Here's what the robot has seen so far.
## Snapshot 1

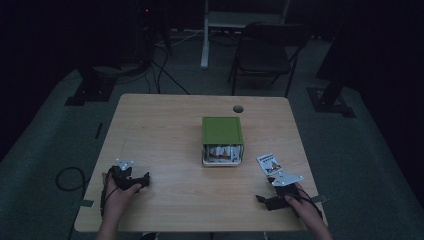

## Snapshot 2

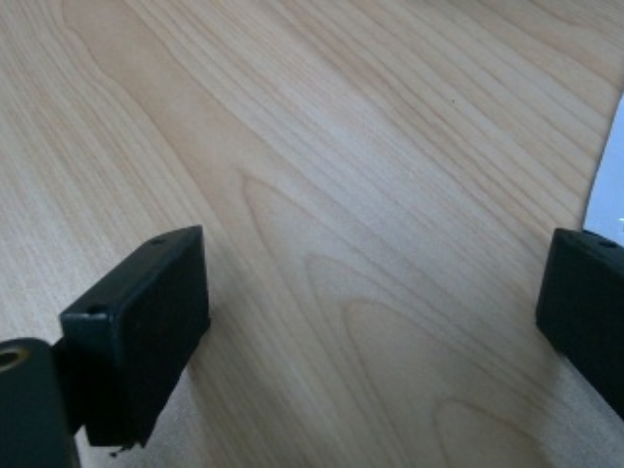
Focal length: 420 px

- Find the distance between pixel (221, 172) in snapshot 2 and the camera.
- 12.2 centimetres.
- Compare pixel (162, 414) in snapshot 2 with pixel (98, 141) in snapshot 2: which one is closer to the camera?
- Pixel (162, 414) in snapshot 2.
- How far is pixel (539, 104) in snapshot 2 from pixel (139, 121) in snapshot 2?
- 12.4 centimetres.
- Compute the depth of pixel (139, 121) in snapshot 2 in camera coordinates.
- 13.2 centimetres.
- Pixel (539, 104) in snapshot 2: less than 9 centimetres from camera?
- Nope.
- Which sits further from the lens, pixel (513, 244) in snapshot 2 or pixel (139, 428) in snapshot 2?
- Pixel (513, 244) in snapshot 2.
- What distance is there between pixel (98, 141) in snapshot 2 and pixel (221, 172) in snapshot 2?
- 4.0 centimetres.
